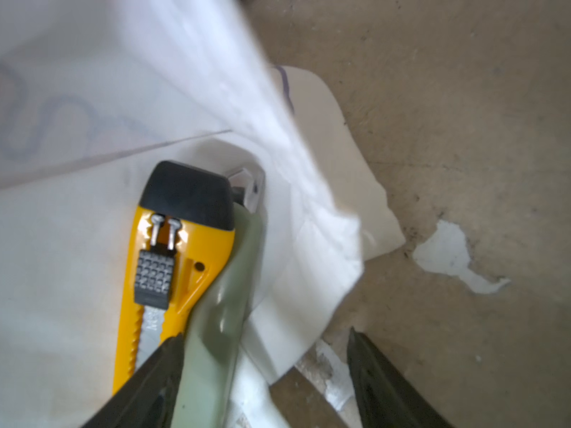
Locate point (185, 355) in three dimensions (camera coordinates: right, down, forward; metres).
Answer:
(-0.043, 0.056, 0.098)

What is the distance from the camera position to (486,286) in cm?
10.0

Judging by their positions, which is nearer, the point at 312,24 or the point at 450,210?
the point at 450,210

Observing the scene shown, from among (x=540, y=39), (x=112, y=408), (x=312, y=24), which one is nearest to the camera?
(x=112, y=408)

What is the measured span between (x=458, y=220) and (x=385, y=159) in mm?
36

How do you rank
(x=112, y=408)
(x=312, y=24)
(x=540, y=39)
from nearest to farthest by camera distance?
(x=112, y=408) → (x=540, y=39) → (x=312, y=24)

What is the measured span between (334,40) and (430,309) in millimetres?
125

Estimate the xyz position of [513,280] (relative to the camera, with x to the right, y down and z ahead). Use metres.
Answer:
(0.084, 0.023, 0.098)

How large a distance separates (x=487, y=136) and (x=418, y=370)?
0.092 metres

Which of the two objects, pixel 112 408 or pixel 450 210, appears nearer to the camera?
pixel 112 408

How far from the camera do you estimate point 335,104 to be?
0.121 m

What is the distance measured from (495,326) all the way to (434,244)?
0.033 metres

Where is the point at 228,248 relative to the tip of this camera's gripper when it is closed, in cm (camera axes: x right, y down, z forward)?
(-1.5, -3.7, 0.0)

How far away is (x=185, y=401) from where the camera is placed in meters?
0.099

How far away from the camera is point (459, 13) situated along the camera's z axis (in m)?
0.111

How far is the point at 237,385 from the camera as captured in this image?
0.383 ft

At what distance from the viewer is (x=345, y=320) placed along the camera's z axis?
0.366ft

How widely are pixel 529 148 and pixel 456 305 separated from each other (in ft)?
0.204

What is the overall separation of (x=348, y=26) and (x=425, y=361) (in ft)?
0.482

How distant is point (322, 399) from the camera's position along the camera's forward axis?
111 millimetres

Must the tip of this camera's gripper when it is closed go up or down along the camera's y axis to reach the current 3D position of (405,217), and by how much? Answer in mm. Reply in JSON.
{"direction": "up", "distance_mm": 49}

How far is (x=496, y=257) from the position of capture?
10.0cm

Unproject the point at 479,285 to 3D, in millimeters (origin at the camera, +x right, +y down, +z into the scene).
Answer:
(74, 26, 100)

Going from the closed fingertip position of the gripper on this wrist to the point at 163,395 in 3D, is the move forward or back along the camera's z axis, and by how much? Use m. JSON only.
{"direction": "back", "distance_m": 0.018}

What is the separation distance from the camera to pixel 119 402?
0.196 feet

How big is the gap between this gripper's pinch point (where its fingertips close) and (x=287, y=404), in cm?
4.1
